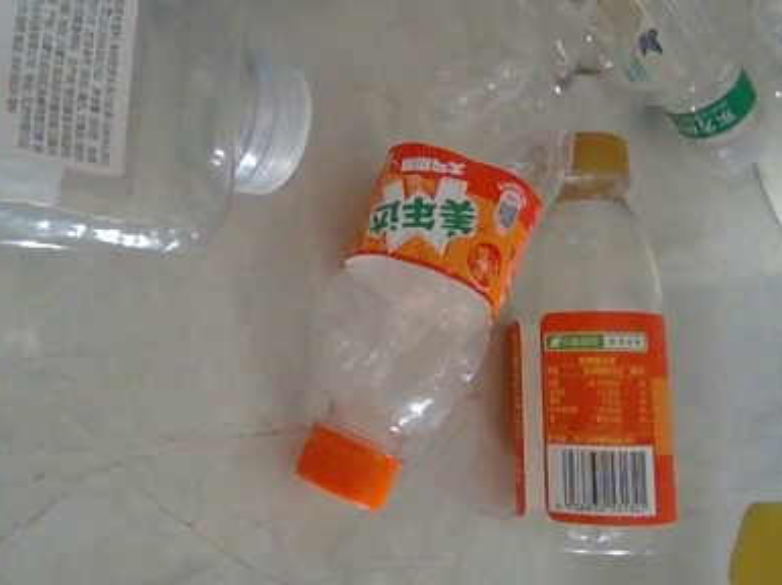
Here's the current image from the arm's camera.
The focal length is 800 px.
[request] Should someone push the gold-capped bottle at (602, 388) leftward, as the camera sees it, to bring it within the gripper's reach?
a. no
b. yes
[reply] b. yes
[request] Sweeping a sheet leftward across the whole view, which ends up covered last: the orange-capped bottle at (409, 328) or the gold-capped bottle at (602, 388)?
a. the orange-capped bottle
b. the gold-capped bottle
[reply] a. the orange-capped bottle
